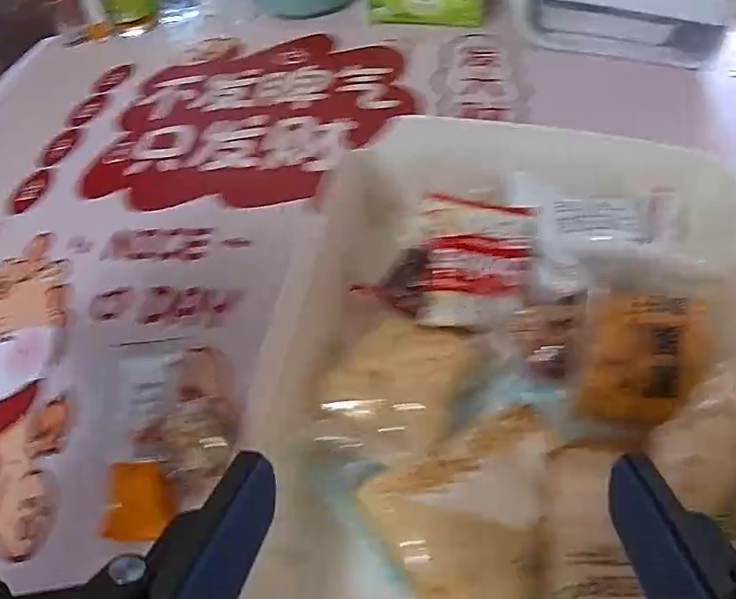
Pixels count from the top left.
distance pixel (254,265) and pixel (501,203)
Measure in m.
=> 0.172 metres.
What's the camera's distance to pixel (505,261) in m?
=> 0.298 metres.
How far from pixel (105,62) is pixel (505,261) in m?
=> 0.614 metres.
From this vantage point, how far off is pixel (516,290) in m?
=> 0.296 metres.
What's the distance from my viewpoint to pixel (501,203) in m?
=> 0.346 metres.
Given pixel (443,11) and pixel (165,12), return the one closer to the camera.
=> Pixel (443,11).
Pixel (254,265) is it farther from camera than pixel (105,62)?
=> No.
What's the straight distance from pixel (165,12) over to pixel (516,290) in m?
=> 0.646 metres.
